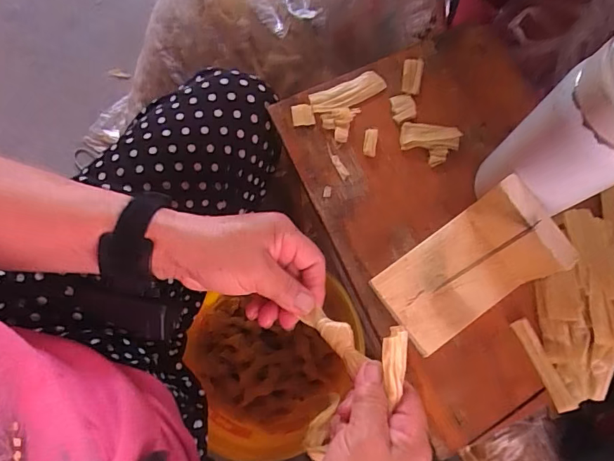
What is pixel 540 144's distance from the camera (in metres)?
0.296

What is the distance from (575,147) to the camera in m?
0.273

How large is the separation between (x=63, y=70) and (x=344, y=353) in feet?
2.813

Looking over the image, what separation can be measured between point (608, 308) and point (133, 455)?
37.4cm

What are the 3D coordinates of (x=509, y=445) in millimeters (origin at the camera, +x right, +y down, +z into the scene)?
(309, 327, 690)

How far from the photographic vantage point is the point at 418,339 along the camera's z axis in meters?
0.366

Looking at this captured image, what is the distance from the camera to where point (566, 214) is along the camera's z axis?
390 mm

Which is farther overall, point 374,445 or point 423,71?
point 423,71

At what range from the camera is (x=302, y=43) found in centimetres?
58.2

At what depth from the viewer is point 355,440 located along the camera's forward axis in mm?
280

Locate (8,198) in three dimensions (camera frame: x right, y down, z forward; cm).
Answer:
(-20.0, -2.1, 30.3)

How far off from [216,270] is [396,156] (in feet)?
0.697

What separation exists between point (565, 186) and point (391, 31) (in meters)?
0.356

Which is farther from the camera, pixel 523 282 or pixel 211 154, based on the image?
pixel 211 154

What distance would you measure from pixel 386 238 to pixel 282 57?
0.326 meters

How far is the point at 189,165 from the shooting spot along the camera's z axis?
41.1cm

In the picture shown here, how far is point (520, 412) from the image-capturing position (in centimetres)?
36.9

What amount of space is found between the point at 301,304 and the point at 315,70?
15.83 inches

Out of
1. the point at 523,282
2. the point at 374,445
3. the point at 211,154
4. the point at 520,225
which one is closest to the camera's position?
the point at 374,445

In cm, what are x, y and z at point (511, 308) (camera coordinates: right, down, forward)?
(17.5, 6.7, 38.7)

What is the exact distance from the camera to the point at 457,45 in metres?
0.460

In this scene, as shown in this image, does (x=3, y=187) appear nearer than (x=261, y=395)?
Yes

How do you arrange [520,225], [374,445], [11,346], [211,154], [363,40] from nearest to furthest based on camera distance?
[11,346] → [374,445] → [520,225] → [211,154] → [363,40]
